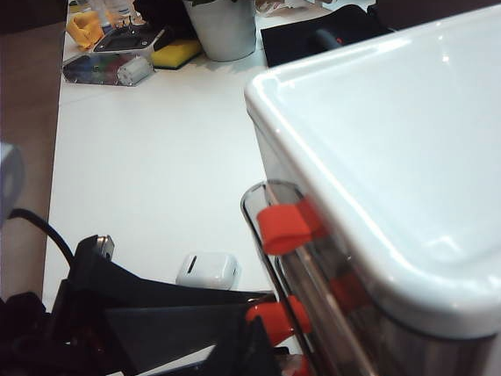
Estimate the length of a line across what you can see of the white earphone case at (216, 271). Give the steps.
Actual size: about 5.7 cm
Edge pixels: (179, 271), (238, 271)
Size in the image = 238 - 179 = 59 px
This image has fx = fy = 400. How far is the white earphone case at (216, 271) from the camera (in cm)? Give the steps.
Distance = focal length * actual size / size in the image = 400 * 5.7 / 59 = 38.6 cm
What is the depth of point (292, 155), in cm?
12.3
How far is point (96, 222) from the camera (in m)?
0.489
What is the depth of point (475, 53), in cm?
15.8
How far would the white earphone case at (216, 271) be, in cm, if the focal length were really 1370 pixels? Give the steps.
Distance = focal length * actual size / size in the image = 1370 * 5.7 / 59 = 132.4 cm
